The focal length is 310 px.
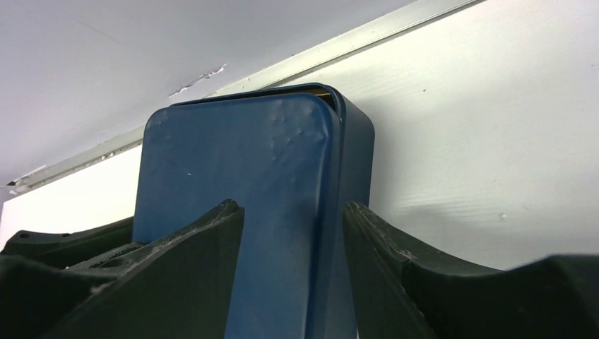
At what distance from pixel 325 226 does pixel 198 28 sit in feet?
0.702

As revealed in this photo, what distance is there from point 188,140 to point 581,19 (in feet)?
0.844

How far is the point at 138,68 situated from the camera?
0.325m

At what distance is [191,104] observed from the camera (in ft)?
0.800

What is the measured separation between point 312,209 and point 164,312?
111 millimetres

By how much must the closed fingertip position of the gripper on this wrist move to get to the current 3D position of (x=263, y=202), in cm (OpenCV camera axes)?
(-1.8, 0.2, 3.8)

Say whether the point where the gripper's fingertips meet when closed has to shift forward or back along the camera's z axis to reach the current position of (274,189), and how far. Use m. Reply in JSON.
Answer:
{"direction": "forward", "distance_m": 0.035}

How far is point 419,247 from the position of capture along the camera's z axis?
0.087 meters

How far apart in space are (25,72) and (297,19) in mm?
285

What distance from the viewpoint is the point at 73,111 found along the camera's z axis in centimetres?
40.3

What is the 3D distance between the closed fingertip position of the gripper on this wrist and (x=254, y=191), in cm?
4.9

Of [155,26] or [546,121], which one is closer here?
[546,121]

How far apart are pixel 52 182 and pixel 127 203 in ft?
0.903

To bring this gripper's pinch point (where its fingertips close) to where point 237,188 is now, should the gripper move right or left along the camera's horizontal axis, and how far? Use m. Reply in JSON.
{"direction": "left", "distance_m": 0.036}

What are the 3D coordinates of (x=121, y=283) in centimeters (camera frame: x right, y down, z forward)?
(-2.8, 1.8, 4.9)

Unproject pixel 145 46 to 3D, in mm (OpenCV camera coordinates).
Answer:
(-144, -117, 290)

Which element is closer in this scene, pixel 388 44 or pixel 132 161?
pixel 388 44

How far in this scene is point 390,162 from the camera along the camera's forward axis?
0.706 feet

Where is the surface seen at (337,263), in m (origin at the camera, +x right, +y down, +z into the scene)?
(0.023, 0.053, 0.174)

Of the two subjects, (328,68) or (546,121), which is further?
(328,68)

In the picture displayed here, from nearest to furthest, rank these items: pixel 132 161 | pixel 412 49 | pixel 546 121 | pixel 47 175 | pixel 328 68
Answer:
pixel 546 121
pixel 412 49
pixel 328 68
pixel 132 161
pixel 47 175

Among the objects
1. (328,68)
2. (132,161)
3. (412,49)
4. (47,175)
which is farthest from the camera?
(47,175)

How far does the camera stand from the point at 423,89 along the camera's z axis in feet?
0.695

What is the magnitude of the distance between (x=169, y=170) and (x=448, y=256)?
0.214 meters

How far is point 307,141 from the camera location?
0.178m

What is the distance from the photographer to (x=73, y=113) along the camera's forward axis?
0.408m

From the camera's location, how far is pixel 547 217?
0.162 m
